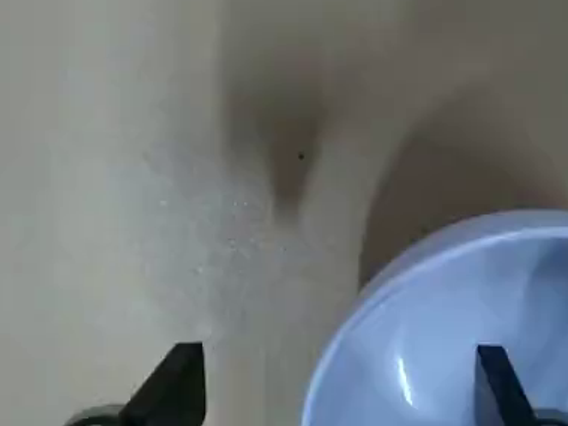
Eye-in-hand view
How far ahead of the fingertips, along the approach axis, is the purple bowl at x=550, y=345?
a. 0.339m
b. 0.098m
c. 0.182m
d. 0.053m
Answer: d.
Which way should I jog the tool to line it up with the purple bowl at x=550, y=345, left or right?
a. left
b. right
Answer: b.
